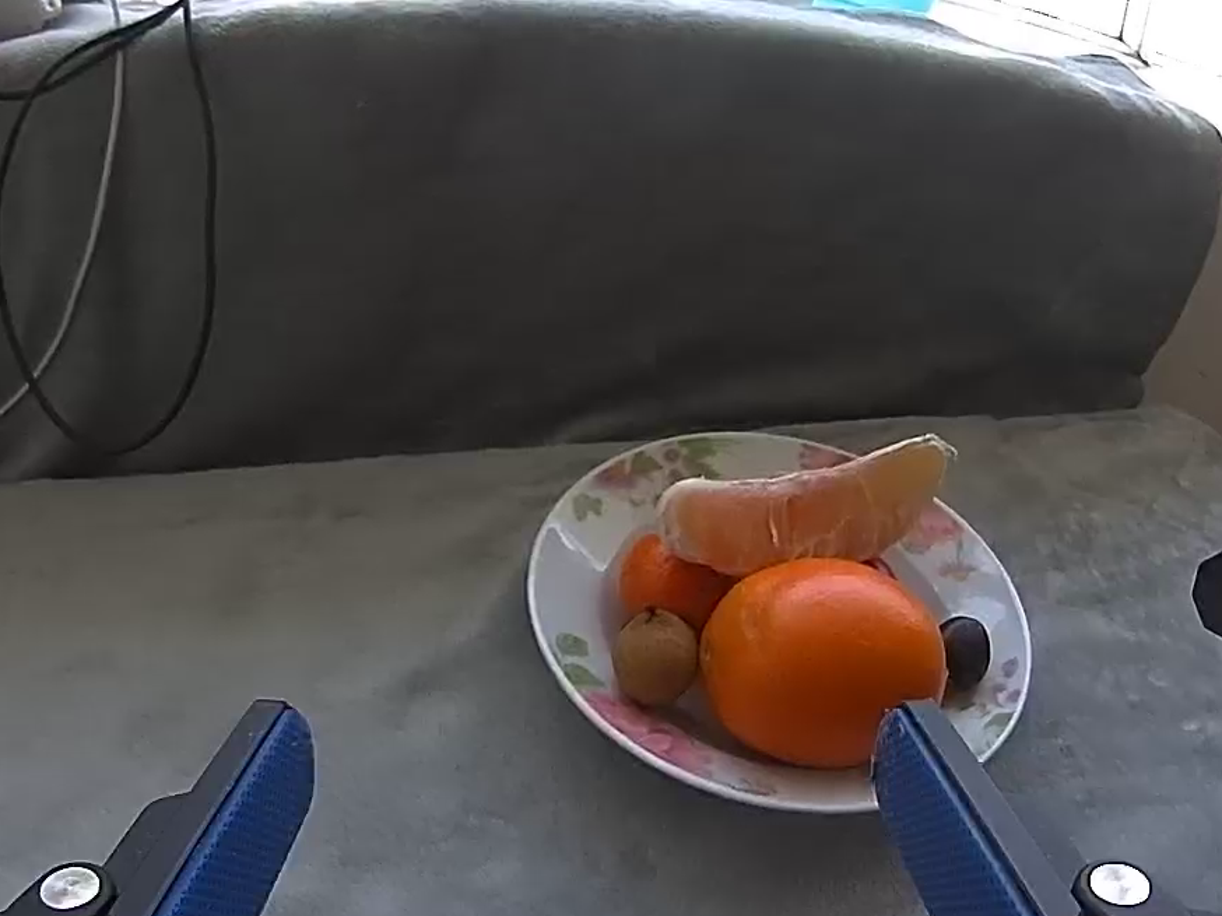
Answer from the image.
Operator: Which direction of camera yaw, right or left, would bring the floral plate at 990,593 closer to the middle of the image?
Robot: right
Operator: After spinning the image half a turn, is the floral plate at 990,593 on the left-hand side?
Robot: yes
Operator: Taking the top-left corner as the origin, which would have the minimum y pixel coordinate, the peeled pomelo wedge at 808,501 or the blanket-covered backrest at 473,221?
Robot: the blanket-covered backrest
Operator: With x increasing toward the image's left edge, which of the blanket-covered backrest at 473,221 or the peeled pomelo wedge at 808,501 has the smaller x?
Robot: the peeled pomelo wedge
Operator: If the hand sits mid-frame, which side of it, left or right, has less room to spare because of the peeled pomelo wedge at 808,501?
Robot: right
